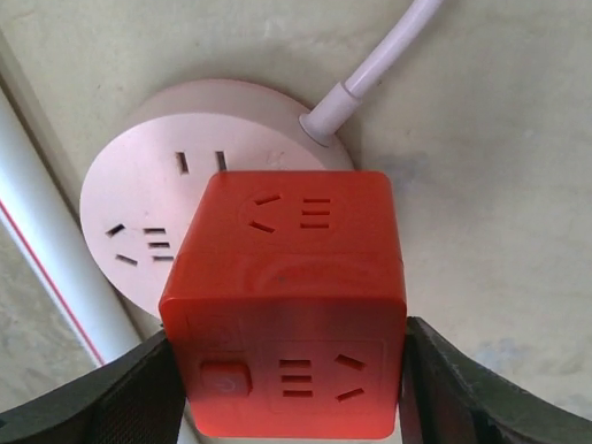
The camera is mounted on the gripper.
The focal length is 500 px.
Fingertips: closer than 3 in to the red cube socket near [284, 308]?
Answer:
Yes.
